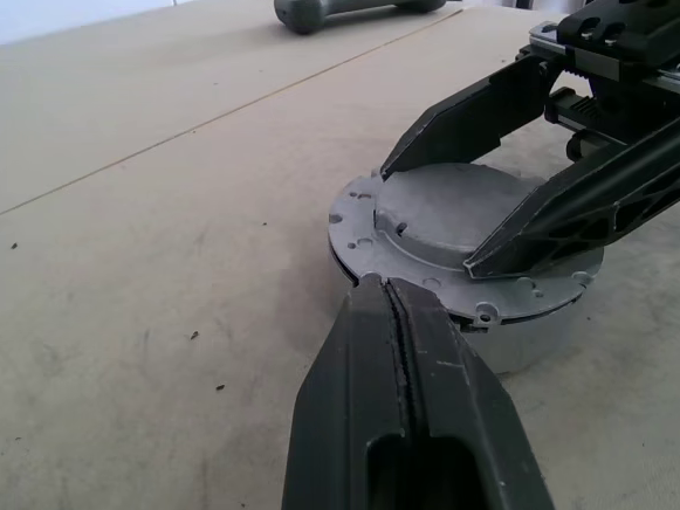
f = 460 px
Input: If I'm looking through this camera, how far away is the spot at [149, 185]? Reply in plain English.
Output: The z-distance from the camera to the spot at [149, 185] is 25.7 cm.
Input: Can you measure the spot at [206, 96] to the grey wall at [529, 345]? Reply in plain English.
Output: distance from the spot at [206, 96] to the grey wall at [529, 345] is roughly 31.6 cm
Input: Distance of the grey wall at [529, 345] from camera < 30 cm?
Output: Yes
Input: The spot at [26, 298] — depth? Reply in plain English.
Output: The distance between the lens and the spot at [26, 298] is 18.8 cm.
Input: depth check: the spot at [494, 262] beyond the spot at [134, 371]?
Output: No
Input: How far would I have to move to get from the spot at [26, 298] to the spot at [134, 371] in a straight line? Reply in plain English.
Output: Straight-line distance, the spot at [26, 298] to the spot at [134, 371]: 7.0 cm.
